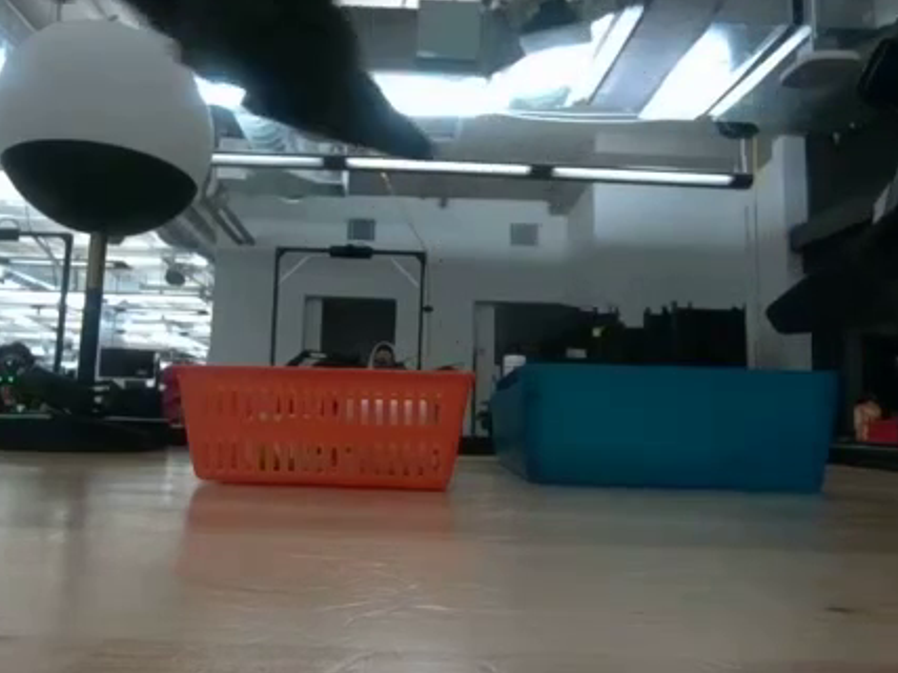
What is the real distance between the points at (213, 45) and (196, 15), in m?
0.012
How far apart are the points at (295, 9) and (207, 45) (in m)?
0.067
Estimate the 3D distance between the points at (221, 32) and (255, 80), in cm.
9.5
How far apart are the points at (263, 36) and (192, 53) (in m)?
0.041
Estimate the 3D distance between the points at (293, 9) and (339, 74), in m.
0.036
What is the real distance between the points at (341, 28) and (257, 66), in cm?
4.2
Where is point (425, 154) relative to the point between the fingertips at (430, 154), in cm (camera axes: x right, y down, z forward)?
-0.2, 0.1, -0.4
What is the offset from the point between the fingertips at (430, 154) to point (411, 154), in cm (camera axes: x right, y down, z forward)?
-1.0, 0.1, -0.5
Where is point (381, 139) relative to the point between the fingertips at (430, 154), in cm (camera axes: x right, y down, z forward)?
-2.4, -0.5, -0.8
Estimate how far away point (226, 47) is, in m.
0.256
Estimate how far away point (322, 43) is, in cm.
30.7
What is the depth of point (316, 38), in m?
0.306
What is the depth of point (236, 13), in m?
0.253
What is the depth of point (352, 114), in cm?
33.2
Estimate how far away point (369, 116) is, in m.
0.332
